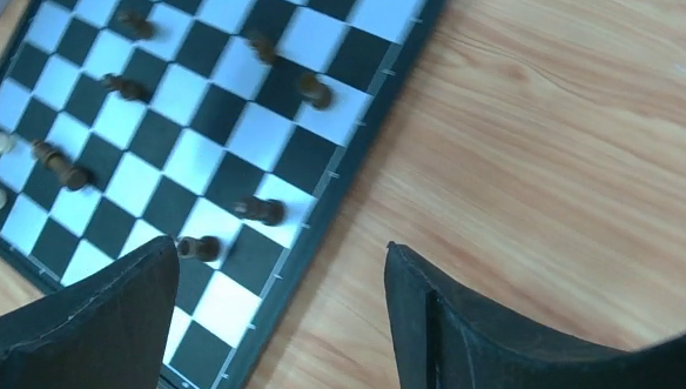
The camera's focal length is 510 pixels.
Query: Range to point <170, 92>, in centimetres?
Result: About 34.5 centimetres.
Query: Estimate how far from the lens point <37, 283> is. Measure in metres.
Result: Roughly 0.351 metres.
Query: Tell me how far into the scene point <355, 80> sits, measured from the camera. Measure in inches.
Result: Close to 12.4 inches.
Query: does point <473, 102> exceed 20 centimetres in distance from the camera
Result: yes
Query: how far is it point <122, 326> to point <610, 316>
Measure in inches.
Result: The distance is about 10.5 inches.
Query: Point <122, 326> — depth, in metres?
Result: Depth: 0.100 metres.
